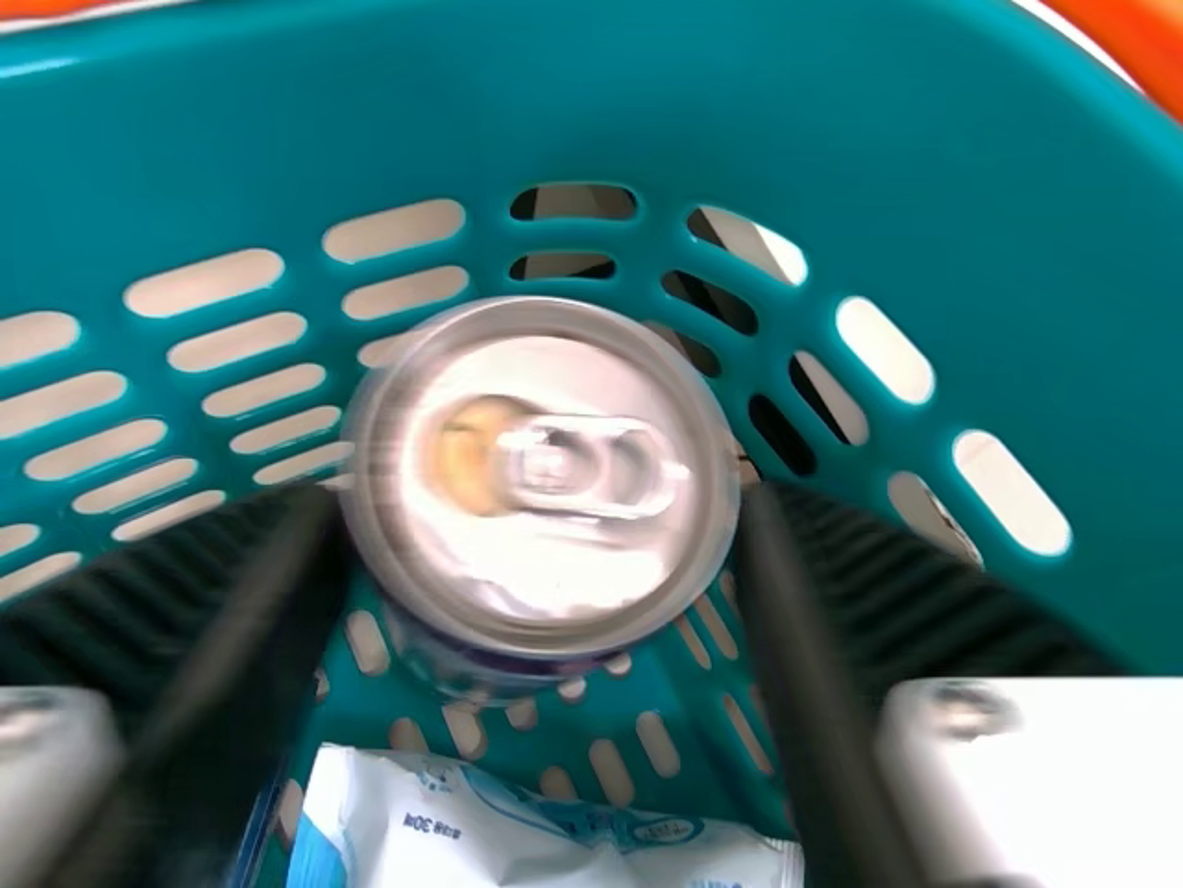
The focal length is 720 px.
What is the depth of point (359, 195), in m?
0.120
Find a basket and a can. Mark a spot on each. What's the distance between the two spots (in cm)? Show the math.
Basket: pixel (426, 111), depth ≈ 11.1 cm
Can: pixel (538, 576), depth ≈ 9.9 cm
Offset in the image plane ≈ 7.2 cm
Depth offset = 11.1 - 9.9 = 1.2 cm
Straight-line distance = √(offset in the image plane² + depth offset²) = √(7.2² + 1.2²) = 7.3 cm
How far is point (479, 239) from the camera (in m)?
0.140
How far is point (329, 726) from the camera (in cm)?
21.9
